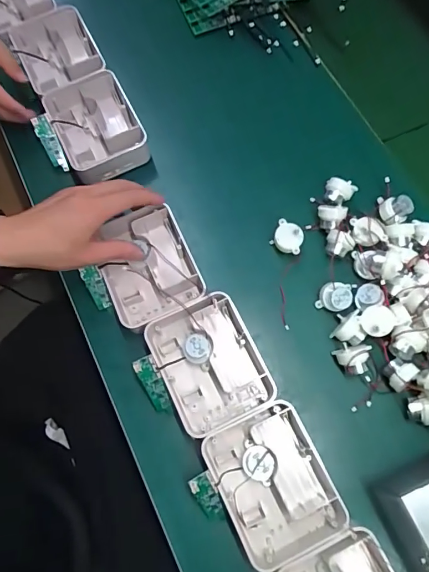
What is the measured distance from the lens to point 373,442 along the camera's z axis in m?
0.442

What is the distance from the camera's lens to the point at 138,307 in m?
0.481

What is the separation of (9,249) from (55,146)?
202 millimetres

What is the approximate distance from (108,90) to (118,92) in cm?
3.5

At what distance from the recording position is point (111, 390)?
0.464m

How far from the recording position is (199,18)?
622 millimetres

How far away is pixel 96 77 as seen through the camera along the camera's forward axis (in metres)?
0.548

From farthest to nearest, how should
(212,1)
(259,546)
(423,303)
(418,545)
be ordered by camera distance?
1. (212,1)
2. (423,303)
3. (259,546)
4. (418,545)

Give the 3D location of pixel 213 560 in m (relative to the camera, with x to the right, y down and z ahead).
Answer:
(-0.001, 0.274, 0.418)

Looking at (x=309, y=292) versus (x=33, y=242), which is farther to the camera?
(x=309, y=292)

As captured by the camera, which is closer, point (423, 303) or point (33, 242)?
point (33, 242)

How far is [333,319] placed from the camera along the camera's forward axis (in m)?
0.478

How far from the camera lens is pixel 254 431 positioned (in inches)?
16.99

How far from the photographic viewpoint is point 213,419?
44.6 cm

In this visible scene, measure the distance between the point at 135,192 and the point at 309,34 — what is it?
404mm

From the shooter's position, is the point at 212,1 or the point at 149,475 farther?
the point at 212,1

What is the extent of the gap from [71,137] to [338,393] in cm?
45.8

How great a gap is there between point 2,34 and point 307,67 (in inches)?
16.43

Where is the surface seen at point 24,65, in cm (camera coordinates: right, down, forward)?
(-25.2, -29.2, 56.2)

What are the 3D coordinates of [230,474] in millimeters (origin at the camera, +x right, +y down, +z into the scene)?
(15, 185, 413)

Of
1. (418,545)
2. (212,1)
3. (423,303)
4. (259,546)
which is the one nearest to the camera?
(418,545)

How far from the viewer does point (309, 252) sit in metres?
0.492

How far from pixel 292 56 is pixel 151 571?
0.656 metres
